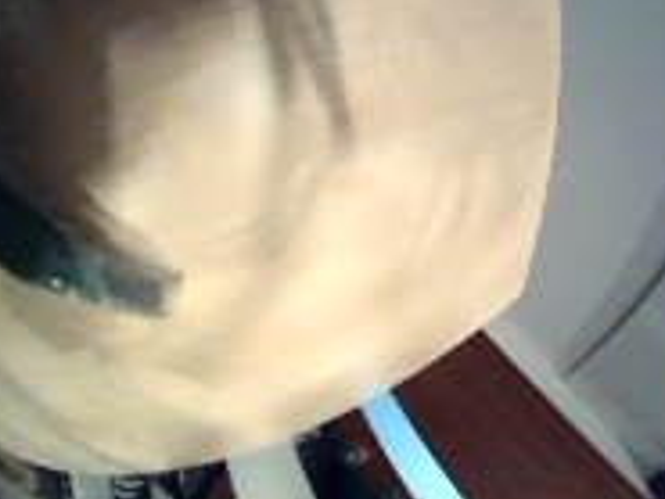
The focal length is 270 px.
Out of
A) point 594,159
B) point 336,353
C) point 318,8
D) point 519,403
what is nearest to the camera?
point 318,8

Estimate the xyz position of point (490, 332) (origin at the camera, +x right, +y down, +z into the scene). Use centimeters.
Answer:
(78.7, 46.1, 124.3)

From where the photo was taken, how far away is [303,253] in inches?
4.21

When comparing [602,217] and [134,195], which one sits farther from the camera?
[602,217]

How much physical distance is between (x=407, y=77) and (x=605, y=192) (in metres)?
0.69

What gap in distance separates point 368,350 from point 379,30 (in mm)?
176

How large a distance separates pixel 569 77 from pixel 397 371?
0.64 meters

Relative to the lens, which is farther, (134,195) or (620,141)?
(620,141)

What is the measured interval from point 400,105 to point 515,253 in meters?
0.17

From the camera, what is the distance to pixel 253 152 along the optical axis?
76mm

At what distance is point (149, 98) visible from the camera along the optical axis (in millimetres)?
57

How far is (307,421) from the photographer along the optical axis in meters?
0.23

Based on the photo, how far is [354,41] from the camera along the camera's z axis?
6.3 centimetres

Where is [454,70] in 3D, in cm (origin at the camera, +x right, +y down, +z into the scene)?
(4.4, -6.5, 7.7)

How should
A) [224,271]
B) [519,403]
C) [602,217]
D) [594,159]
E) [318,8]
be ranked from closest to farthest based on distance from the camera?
[318,8]
[224,271]
[594,159]
[602,217]
[519,403]

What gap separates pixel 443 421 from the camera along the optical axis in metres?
1.22

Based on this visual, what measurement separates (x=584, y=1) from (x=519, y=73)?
517 mm

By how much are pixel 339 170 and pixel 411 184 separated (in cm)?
3.4

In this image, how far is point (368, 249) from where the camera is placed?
118 mm

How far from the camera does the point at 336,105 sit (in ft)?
0.24

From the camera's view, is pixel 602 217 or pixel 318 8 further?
pixel 602 217

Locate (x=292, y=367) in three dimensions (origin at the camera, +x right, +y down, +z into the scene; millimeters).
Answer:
(-24, 71, 159)

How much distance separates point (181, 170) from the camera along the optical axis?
0.07m
